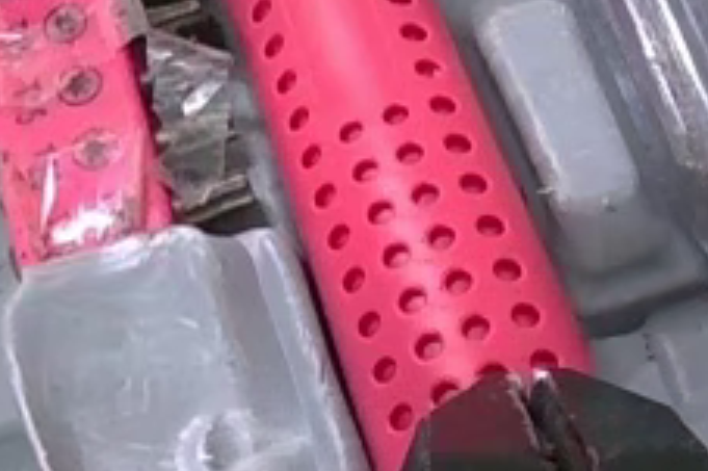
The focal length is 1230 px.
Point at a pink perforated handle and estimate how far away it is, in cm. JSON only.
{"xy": [438, 282], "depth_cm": 11.2}
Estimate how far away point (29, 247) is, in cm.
11.9
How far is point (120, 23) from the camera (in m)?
0.128
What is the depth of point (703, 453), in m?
0.083
